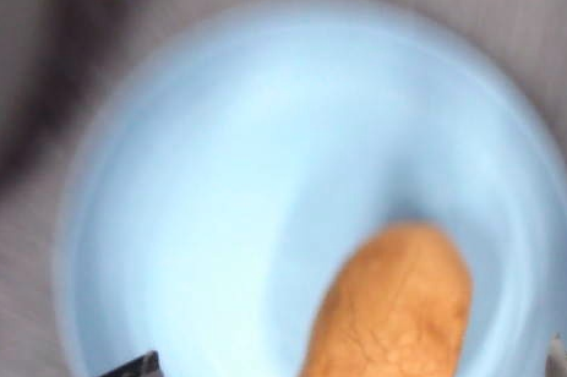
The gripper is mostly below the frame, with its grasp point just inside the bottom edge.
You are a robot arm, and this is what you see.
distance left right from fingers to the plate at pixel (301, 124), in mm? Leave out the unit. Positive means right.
-23

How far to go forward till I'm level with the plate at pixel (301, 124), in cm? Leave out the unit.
11.8

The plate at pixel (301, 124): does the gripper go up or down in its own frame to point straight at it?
up

